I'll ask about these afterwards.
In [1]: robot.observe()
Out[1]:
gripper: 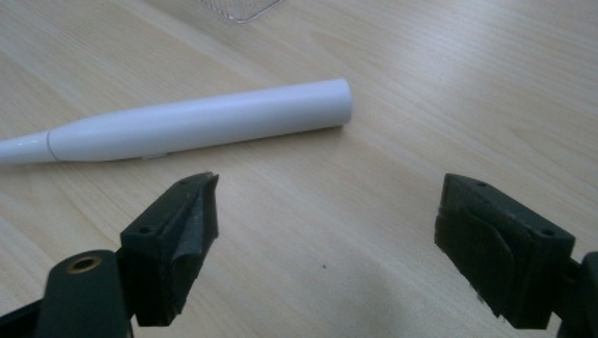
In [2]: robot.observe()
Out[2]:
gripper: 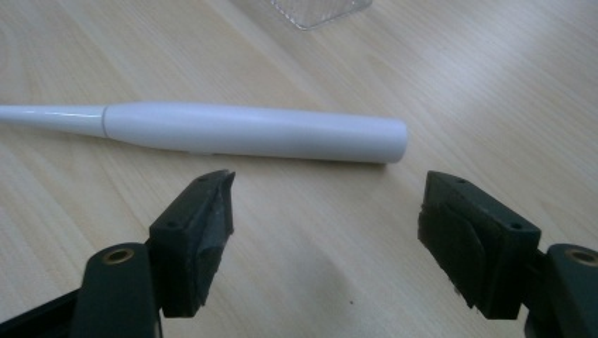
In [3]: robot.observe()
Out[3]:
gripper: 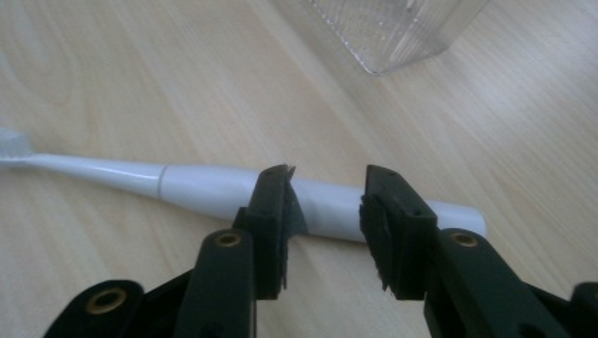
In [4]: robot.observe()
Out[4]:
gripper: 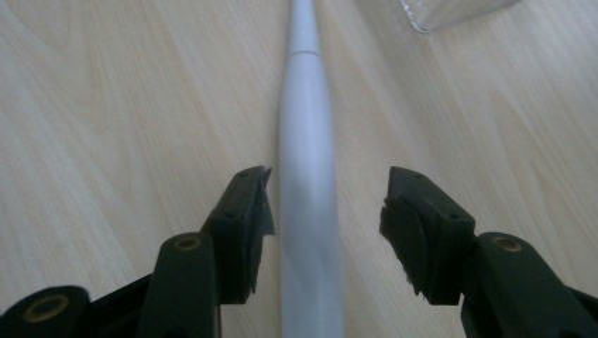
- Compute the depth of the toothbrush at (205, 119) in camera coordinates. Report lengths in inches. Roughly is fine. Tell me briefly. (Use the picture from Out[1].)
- 6 inches from the camera.
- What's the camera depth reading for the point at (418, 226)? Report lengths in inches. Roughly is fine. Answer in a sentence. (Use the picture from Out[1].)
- The depth is 6 inches.
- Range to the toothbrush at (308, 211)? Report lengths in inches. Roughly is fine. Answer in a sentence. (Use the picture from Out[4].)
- Its depth is about 5 inches.
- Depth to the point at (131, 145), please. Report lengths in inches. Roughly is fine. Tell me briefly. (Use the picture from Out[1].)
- Close to 6 inches.
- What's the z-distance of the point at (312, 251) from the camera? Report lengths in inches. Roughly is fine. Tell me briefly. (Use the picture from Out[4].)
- Somewhere near 5 inches.
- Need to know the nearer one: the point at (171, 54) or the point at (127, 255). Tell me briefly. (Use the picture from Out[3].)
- The point at (127, 255), I think.
